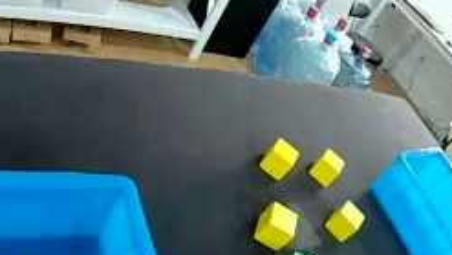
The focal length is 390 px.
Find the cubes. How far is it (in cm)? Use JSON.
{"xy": [271, 226], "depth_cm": 34.5}
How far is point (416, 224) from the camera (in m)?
0.432
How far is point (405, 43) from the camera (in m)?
2.890
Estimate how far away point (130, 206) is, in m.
0.251
